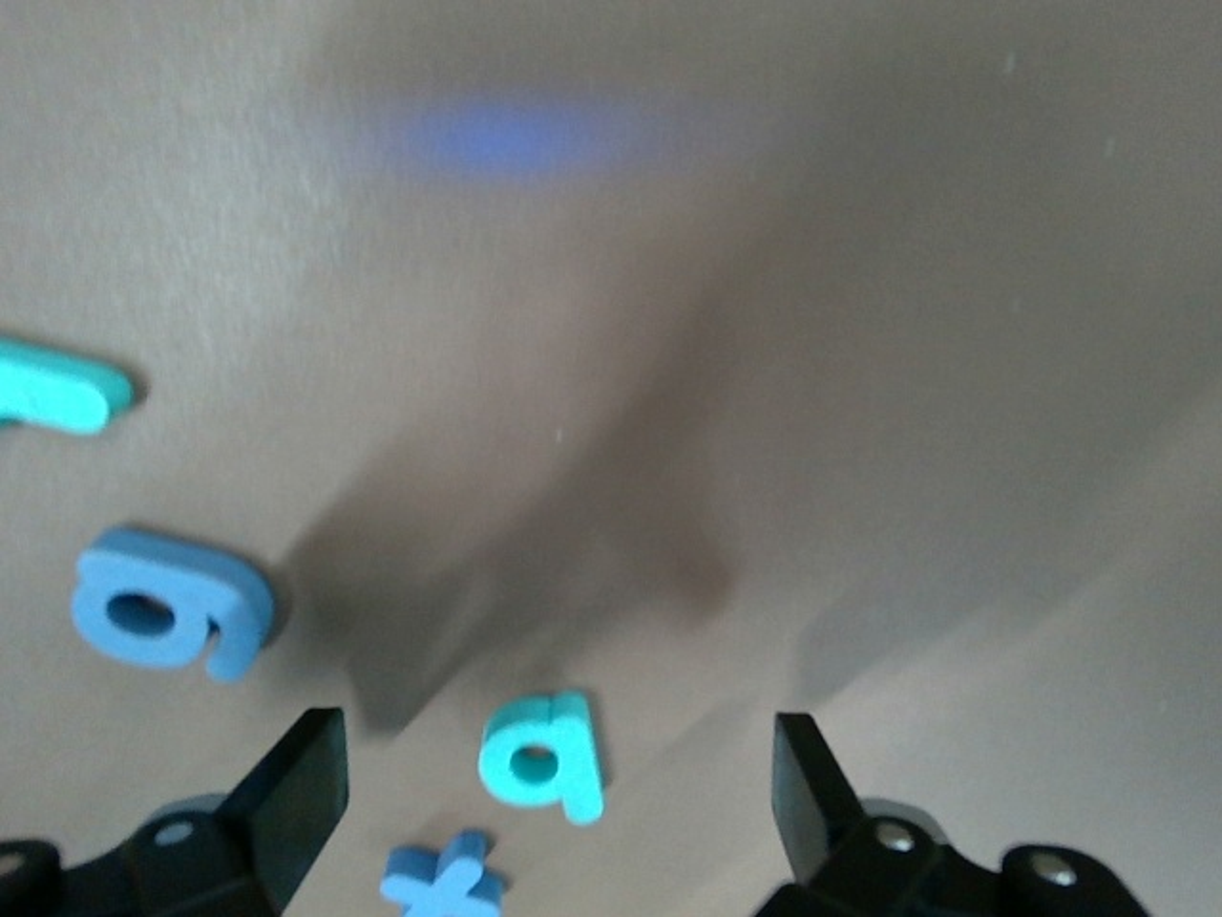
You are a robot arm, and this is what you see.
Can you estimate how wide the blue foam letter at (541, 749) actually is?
about 2.5 cm

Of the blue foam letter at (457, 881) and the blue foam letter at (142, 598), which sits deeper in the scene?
the blue foam letter at (457, 881)

